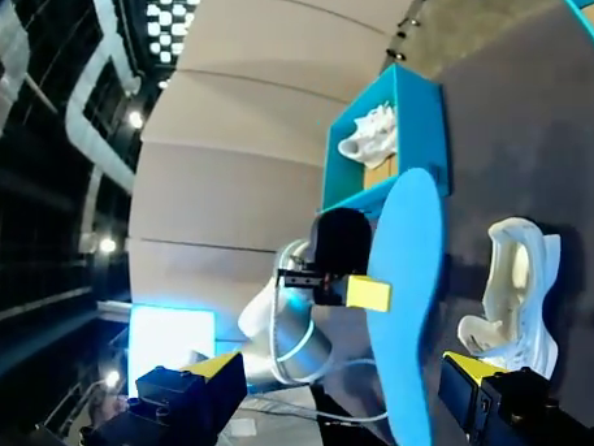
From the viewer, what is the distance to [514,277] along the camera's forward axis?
1.002 feet

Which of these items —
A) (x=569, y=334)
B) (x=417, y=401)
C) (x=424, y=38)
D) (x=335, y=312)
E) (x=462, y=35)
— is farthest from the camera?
(x=424, y=38)

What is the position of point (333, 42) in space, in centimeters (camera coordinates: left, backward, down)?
(-24.2, -204.4, -162.0)

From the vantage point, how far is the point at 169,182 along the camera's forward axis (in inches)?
69.83

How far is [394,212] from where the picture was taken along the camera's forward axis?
217 millimetres

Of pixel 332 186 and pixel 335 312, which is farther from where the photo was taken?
pixel 335 312

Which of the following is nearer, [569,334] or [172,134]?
[569,334]

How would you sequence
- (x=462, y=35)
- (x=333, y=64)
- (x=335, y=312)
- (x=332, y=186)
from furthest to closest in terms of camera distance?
(x=333, y=64), (x=462, y=35), (x=335, y=312), (x=332, y=186)

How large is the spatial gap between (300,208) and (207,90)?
1.238 meters

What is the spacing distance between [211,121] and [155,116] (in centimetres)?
44.5

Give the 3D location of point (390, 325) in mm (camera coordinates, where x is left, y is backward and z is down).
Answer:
(-71, -192, 79)

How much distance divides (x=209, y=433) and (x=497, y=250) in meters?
0.386

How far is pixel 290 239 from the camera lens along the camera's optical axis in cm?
203.9

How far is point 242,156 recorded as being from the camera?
1868 millimetres

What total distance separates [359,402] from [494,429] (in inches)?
32.73

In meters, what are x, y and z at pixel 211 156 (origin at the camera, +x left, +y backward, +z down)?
(0.605, -1.816, -0.467)

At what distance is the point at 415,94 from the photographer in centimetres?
52.3

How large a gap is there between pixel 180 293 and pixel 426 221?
2037mm

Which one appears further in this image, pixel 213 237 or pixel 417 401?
pixel 213 237

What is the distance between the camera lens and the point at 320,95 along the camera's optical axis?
2.279 meters

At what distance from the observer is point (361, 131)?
72.2cm

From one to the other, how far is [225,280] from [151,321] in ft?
2.110

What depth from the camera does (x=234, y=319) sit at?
200.4 centimetres
